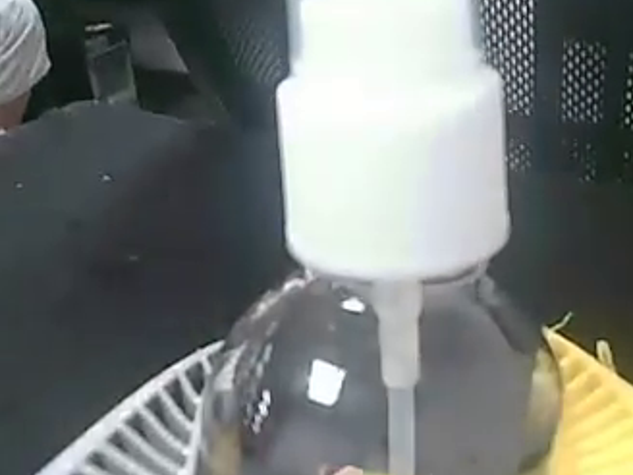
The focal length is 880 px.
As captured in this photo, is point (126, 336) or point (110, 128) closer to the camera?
point (126, 336)

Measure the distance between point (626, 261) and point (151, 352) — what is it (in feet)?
0.602

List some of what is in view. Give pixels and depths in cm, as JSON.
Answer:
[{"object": "capped bottle", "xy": [385, 406], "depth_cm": 9.4}]

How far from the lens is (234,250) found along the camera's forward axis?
374 mm

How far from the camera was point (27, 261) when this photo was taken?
1.248 feet

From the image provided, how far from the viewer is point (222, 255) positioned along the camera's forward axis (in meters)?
0.370

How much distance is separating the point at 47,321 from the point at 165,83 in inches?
82.66

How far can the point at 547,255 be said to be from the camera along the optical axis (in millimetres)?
346

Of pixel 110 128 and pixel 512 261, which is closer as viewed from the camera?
pixel 512 261

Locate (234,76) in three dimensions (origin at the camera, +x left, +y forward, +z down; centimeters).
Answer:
(4.3, 45.8, -8.4)

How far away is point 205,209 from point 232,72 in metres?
0.087

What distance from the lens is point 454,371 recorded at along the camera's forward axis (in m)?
0.095

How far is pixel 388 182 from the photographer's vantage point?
8.9 cm

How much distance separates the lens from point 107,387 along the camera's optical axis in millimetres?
303

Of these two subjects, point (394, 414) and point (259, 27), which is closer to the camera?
point (394, 414)

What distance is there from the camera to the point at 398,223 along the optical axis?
9.0 centimetres

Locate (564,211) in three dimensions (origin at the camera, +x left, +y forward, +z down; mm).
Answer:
(-108, 375, -11)

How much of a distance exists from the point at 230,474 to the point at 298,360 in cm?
1.5
